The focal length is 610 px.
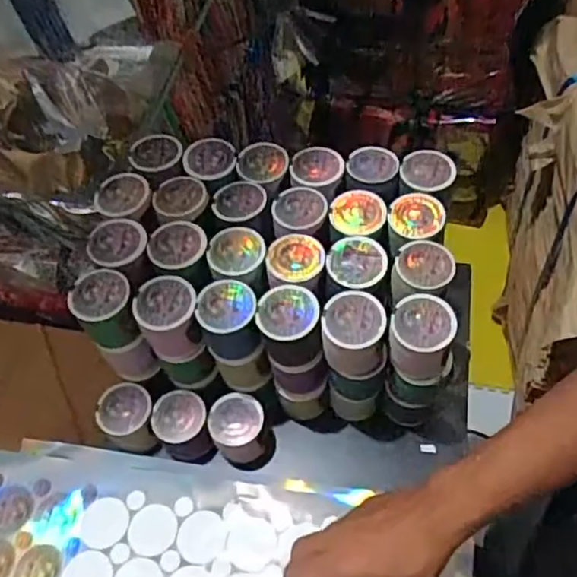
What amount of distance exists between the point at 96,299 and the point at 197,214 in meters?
0.130

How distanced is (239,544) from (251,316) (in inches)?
9.69

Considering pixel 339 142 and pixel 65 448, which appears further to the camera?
pixel 339 142

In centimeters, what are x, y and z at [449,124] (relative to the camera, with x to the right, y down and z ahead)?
(37.5, -38.2, 138.9)

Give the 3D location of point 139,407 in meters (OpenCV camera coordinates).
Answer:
(-0.155, 0.124, 0.653)

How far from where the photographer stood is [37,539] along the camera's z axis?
0.649 m

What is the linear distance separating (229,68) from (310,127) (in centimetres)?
49.4

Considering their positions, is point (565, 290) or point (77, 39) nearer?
point (77, 39)

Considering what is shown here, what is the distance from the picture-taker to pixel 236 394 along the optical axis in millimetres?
641

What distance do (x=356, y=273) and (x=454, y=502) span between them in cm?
21.6

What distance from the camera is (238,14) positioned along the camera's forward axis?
104.5 cm

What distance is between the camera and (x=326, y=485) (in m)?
0.651

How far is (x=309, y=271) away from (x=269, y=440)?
208 mm

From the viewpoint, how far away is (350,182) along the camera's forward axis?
62.7cm

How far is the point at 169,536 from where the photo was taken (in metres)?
0.639

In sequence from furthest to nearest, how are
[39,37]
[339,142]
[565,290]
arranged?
[339,142]
[565,290]
[39,37]

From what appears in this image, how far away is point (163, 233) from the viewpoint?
0.609m

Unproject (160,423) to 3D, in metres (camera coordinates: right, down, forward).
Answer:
(-0.130, 0.137, 0.636)

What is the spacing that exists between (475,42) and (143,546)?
1.097m

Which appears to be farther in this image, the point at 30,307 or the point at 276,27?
the point at 276,27

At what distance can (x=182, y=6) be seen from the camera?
82.2 centimetres

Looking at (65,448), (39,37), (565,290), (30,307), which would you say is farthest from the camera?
(30,307)

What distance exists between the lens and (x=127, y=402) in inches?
25.69
